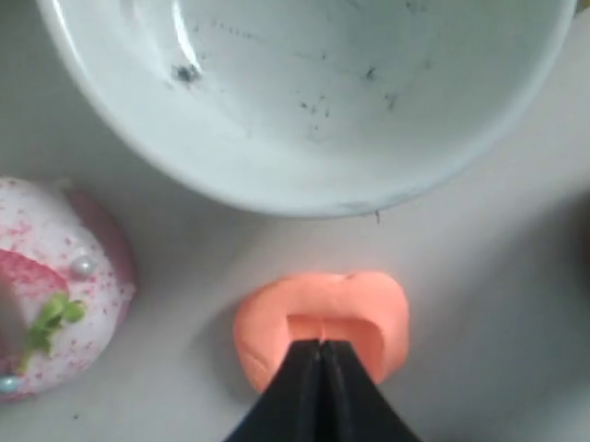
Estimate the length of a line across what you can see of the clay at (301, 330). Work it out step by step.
True span ~ 6.2 cm
Endpoints: (232, 335), (408, 323)
Span in pixels = sqrt((408 - 232)**2 + (335 - 323)**2) = 176 px
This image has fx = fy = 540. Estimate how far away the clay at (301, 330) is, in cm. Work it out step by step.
Depth = focal length * true span / span in pixels = 540 * 6.2 / 176 = 19.0 cm
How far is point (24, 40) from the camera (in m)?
0.174
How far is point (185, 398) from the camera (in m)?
0.195
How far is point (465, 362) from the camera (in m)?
0.201
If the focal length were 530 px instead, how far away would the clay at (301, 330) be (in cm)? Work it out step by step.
Depth = focal length * true span / span in pixels = 530 * 6.2 / 176 = 18.7 cm
